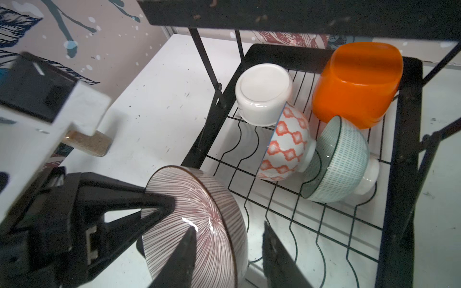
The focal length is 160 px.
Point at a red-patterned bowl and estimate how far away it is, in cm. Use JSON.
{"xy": [290, 150], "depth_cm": 19.3}
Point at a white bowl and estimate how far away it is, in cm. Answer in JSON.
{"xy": [264, 83], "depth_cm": 28.8}
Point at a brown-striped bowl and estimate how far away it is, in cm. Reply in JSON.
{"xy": [207, 209], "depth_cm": 16.3}
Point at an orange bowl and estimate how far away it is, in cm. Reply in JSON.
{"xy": [357, 84], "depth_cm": 21.5}
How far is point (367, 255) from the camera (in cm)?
20.3
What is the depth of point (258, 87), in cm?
28.7
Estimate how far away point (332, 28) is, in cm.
8.1
